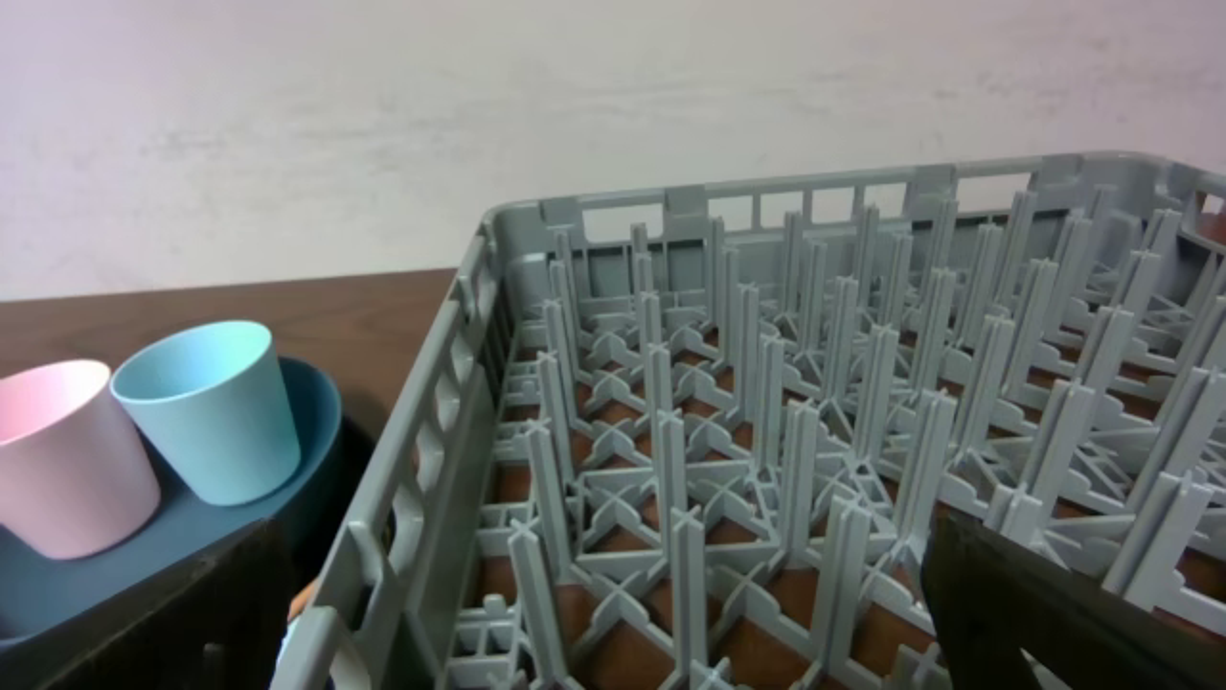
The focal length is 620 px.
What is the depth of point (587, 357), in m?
0.44
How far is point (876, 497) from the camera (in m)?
0.30
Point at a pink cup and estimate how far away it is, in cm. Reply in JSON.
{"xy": [68, 460], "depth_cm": 28.8}
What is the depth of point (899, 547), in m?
0.27
